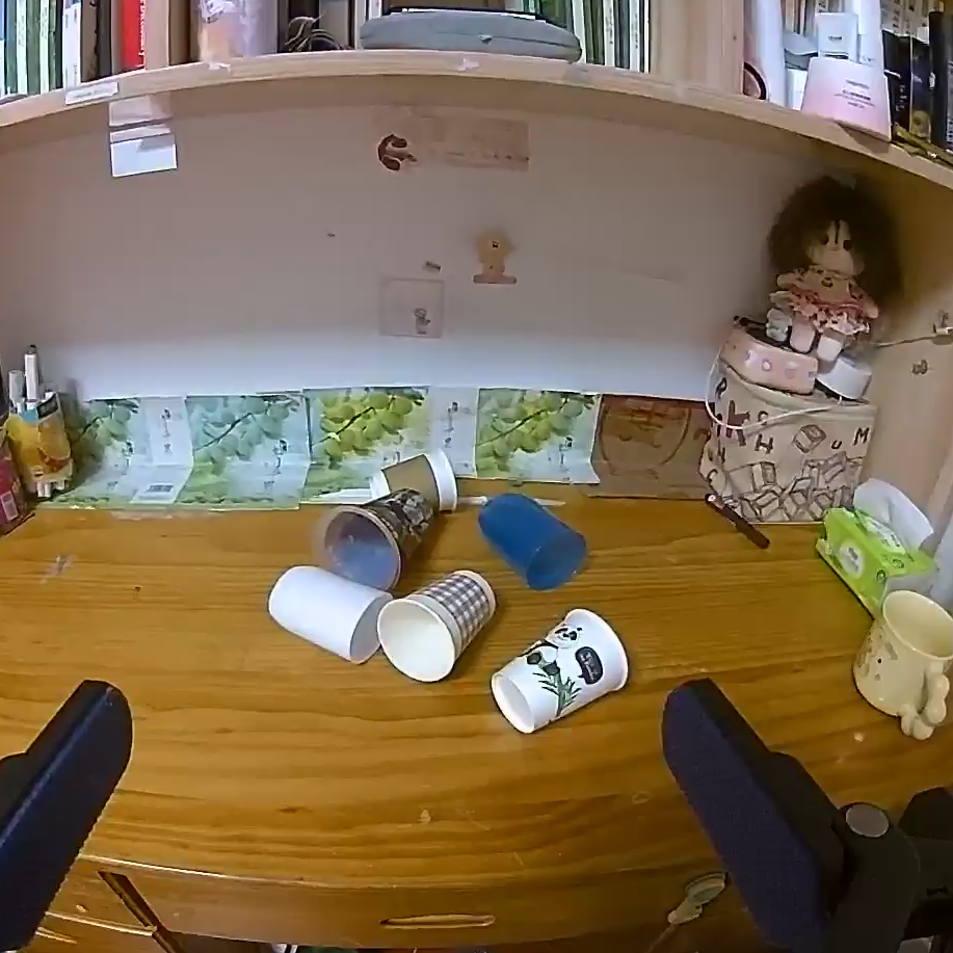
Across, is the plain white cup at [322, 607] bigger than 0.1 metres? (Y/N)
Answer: N
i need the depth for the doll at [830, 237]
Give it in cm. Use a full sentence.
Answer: In this image, the depth of the doll at [830, 237] is roughly 54.9 centimetres.
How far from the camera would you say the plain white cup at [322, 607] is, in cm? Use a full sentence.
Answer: In this image, the depth of the plain white cup at [322, 607] is roughly 49.6 centimetres.
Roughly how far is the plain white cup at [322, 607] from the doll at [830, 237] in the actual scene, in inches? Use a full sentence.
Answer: The Euclidean distance from the plain white cup at [322, 607] to the doll at [830, 237] measures 26.4 inches.
